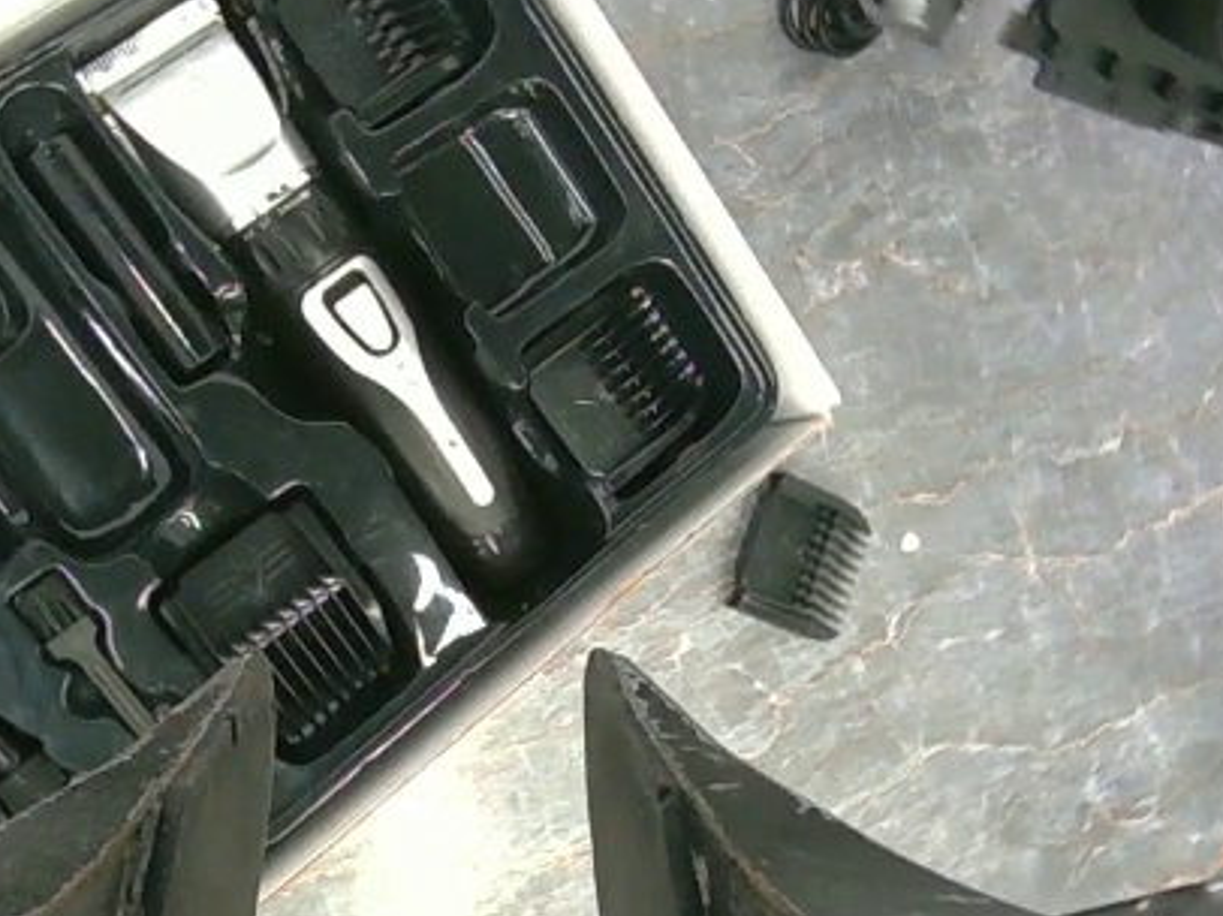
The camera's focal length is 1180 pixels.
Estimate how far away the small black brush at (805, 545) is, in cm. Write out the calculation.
Real size ~ 4.9 cm
Edges: (779, 624), (824, 490)
Size in the image = sqrt((824 - 779)**2 + (624 - 490)**2) = 141 px
Distance from the camera = focal length * real size / size in the image = 1180 * 4.9 / 141 = 41.0 cm
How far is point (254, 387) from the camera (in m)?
0.31
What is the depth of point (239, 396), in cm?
30.2
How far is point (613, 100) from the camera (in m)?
0.33
